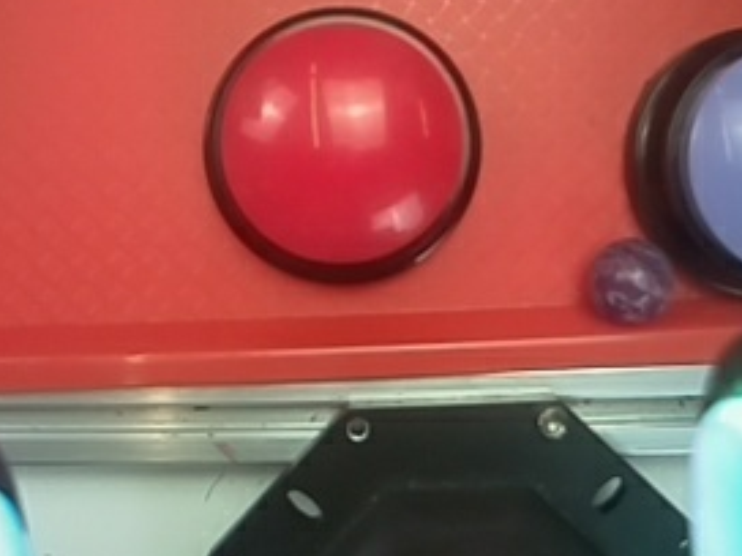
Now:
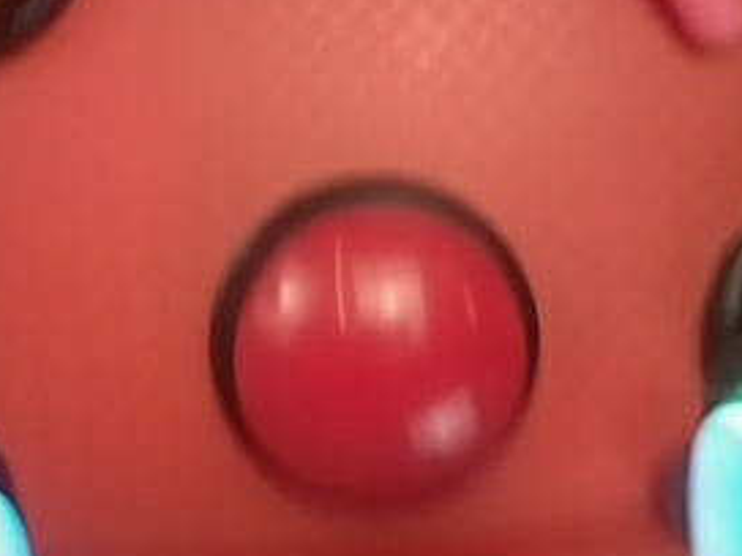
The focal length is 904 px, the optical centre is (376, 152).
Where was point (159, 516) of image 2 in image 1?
[160, 297]
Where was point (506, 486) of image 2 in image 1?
[454, 279]
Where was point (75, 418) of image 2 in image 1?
[92, 213]
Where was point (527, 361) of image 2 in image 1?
[470, 164]
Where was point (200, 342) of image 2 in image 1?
[198, 151]
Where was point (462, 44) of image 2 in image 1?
out of view
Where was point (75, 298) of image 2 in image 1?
[94, 114]
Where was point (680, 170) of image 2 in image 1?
[608, 16]
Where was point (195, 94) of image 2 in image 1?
out of view
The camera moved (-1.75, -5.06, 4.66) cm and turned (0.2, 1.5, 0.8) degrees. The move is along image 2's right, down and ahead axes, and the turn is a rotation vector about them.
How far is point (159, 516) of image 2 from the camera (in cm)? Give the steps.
In image 1: (160, 297)
Lens distortion: small
Corrected for the turn = (160, 297) rotated by (-0.2, -1.5, -0.8) degrees = (137, 304)
Disparity in y = 304 - 516 = -212 px
Pixels from centre = 304 - 152 = 152 px
Depth = (focal length · move down - pixels from centre · move ahead) / disparity = (904 · (-5.06) - 152 · 4.66) / (-212) = (-4574.24 - 708.32) / (-212) = -5282.56 / (-212) = 24.9 cm
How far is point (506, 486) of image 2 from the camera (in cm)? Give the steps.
In image 1: (454, 279)
Lens distortion: small
Corrected for the turn = (454, 279) rotated by (-0.2, -1.5, -0.8) degrees = (432, 281)
Disparity in y = 281 - 486 = -205 px
Pixels from centre = 281 - 152 = 129 px
Depth = (focal length · move down - pixels from centre · move ahead) / disparity = (904 · (-5.06) - 129 · 4.66) / (-205) = (-4574.24 - 601.14) / (-205) = -5175.38 / (-205) = 25.2 cm
